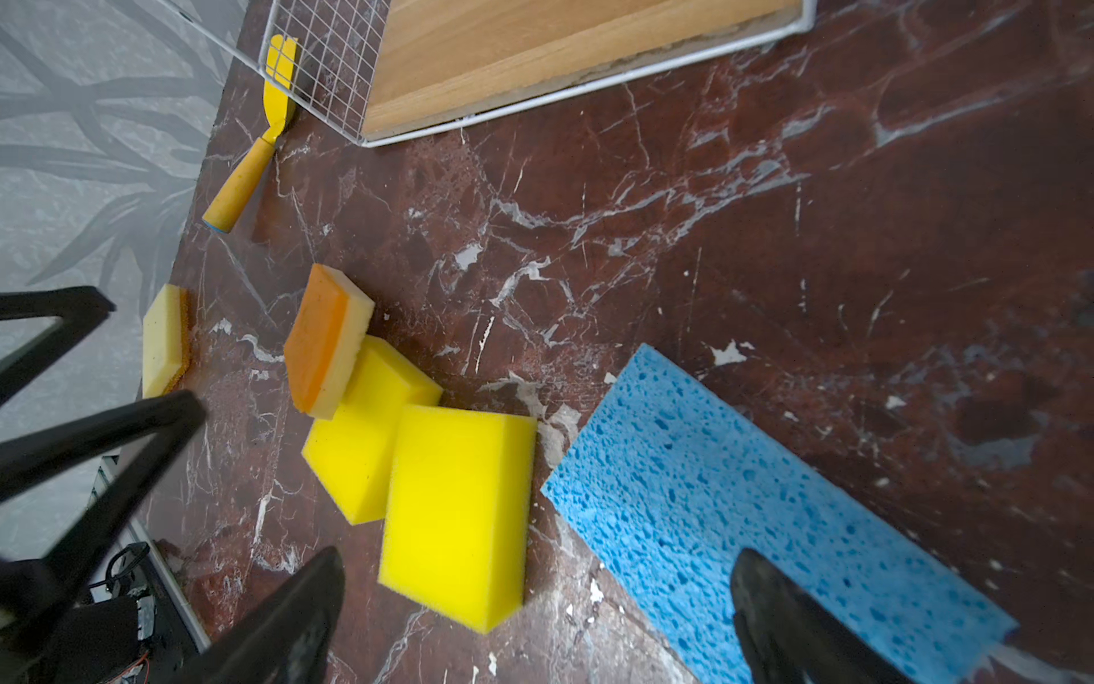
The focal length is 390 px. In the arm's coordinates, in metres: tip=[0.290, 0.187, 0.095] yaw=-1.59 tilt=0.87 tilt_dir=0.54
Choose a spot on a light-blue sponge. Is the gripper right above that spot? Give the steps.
Light-blue sponge: pixel (674, 488)
Spot straight below the gripper: (623, 517)
Offset right in the picture: about 0.021 m
Offset up in the picture: about 0.011 m
Picture right, in the arm's axes = (cos(yaw), sin(yaw)) = (cos(-1.59), sin(-1.59)) = (-0.019, -1.000)
Picture up, in the arm's axes = (-sin(yaw), cos(yaw)) = (1.000, -0.019)
Move = offset right * picture right + offset up * picture up = 0.021 * (-0.019, -1.000) + 0.011 * (1.000, -0.019) = (0.011, -0.021) m
Goal = tip + move = (0.290, 0.187) + (0.011, -0.021) = (0.301, 0.166) m
Distance to move = sqrt(0.011^2 + (-0.021)^2) = 0.024 m
Lined up (within 0.02 m)? 0.024 >= 0.02, so no
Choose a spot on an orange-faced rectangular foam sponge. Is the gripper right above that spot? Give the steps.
Orange-faced rectangular foam sponge: pixel (336, 307)
Spot straight below the gripper: (623, 517)
Offset right in the picture: about -0.148 m
Offset up in the picture: about 0.098 m
Picture right, in the arm's axes = (cos(yaw), sin(yaw)) = (cos(-1.59), sin(-1.59)) = (-0.019, -1.000)
Picture up, in the arm's axes = (-sin(yaw), cos(yaw)) = (1.000, -0.019)
Move = offset right * picture right + offset up * picture up = -0.148 * (-0.019, -1.000) + 0.098 * (1.000, -0.019) = (0.101, 0.146) m
Goal = tip + move = (0.290, 0.187) + (0.101, 0.146) = (0.391, 0.333) m
Distance to move = sqrt(0.101^2 + 0.146^2) = 0.178 m
Lined up (within 0.02 m)? 0.178 >= 0.02, so no
